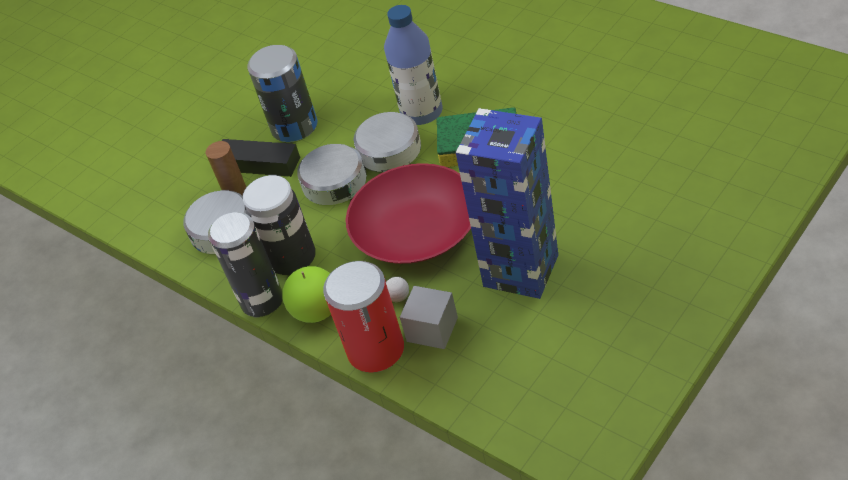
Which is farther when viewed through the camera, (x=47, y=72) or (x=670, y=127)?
(x=47, y=72)

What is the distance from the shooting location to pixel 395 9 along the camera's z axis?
4.596 ft

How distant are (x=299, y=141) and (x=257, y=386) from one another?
32.25 inches

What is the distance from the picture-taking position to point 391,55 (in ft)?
4.66

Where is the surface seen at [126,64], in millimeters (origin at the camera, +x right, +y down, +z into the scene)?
(-454, -268, 1702)

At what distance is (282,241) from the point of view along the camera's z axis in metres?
1.31

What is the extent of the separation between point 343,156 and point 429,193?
125mm

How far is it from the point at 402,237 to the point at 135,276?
49.45 inches

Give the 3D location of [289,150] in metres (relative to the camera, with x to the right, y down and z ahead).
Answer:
(-0.178, -0.118, 1.471)

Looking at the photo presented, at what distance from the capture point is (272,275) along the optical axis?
129.3 cm

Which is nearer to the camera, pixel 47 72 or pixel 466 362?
pixel 466 362

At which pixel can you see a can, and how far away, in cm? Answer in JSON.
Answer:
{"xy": [246, 264], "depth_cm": 124.8}

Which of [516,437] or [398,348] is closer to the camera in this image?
[516,437]

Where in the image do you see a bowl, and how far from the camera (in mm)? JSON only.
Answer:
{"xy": [409, 214], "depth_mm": 1386}

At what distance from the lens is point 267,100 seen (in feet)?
4.79

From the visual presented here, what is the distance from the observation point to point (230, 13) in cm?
174.5

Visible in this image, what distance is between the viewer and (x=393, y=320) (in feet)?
3.95

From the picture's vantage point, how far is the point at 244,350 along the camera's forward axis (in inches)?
89.22

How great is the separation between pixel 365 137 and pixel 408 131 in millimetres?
57
